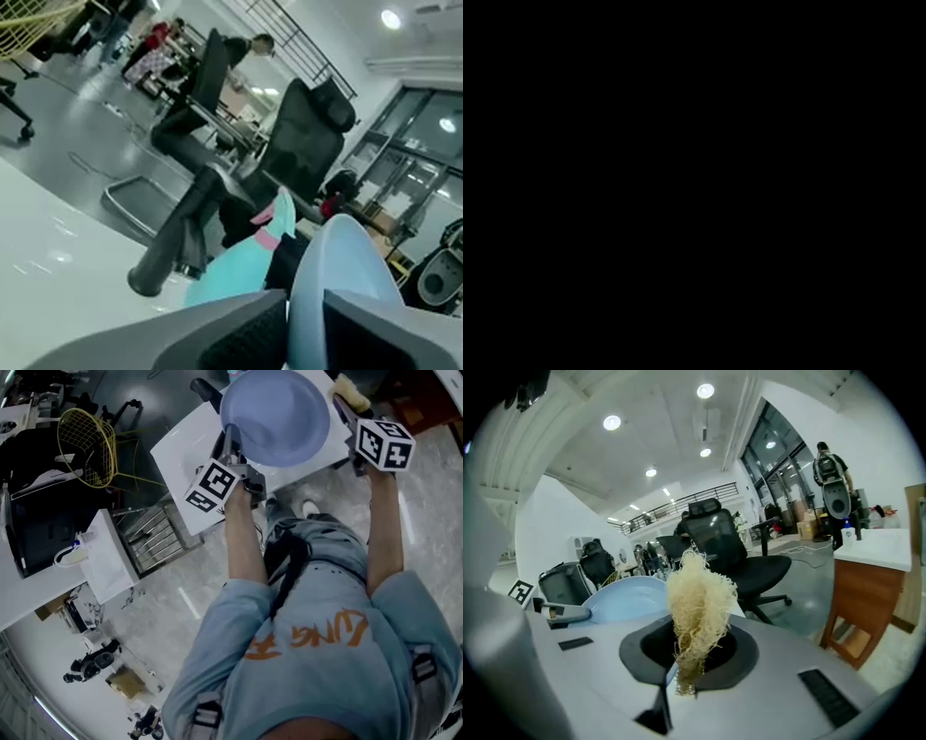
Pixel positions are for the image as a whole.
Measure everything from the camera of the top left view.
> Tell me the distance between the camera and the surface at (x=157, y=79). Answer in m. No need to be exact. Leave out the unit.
4.1
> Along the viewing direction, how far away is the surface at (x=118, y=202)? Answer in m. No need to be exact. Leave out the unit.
1.2
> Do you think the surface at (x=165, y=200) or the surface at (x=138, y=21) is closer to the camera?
surface at (x=165, y=200)
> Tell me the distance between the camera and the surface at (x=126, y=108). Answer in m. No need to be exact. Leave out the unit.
2.6
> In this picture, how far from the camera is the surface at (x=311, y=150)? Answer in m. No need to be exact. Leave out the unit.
1.0
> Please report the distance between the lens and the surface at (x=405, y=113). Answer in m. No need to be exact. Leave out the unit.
4.2
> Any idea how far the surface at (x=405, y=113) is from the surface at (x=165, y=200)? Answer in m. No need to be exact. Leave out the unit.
5.3
